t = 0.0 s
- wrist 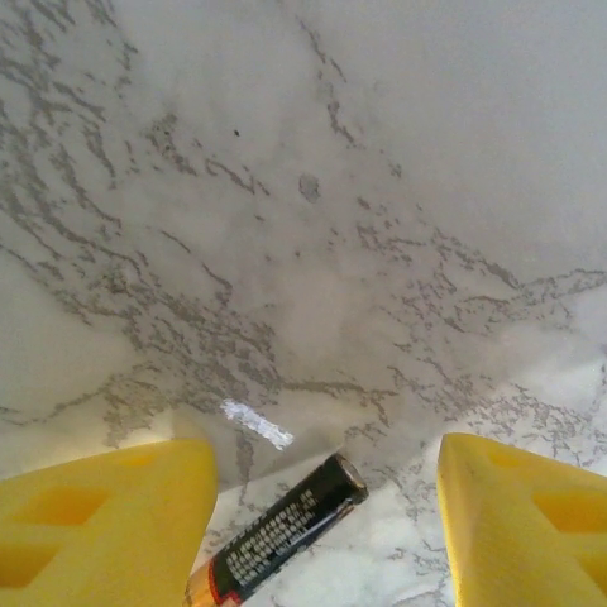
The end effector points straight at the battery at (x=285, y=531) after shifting 0.006 metres left and 0.007 metres down.
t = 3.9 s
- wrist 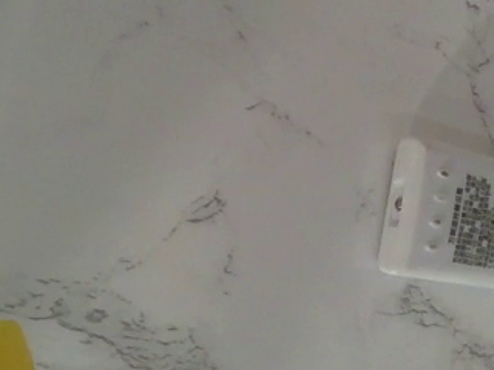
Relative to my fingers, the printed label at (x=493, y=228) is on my right.
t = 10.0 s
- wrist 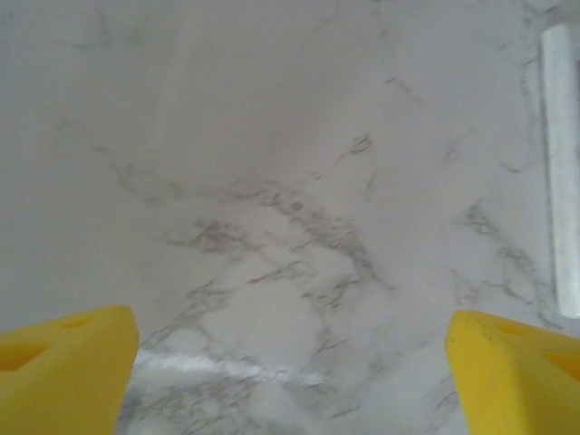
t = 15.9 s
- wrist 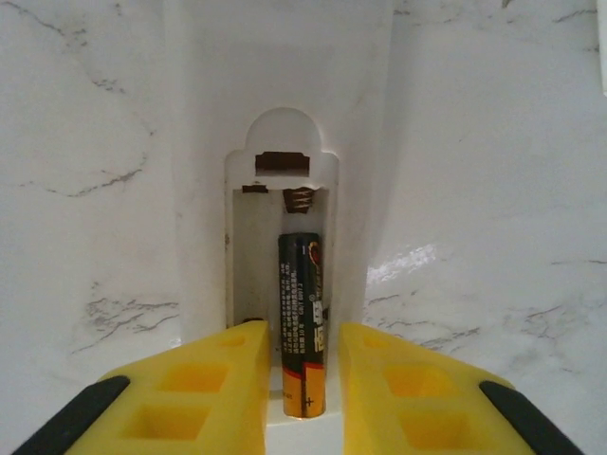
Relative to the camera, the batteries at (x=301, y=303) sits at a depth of 0.088 metres.
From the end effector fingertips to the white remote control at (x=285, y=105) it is 0.058 metres.
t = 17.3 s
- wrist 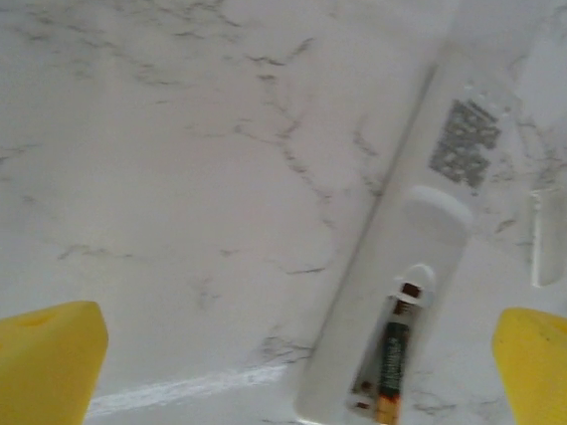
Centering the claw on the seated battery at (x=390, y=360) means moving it 0.040 metres right and 0.072 metres down.
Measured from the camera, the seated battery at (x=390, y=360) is 0.172 metres away.
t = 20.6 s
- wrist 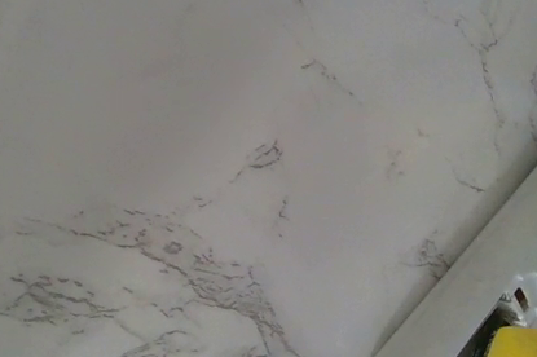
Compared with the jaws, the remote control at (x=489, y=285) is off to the right.
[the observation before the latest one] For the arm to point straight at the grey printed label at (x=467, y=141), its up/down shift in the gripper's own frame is 0.010 metres up.
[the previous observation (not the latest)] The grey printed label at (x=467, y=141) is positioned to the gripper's right.
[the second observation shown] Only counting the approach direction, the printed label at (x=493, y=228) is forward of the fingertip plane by 0.115 metres.
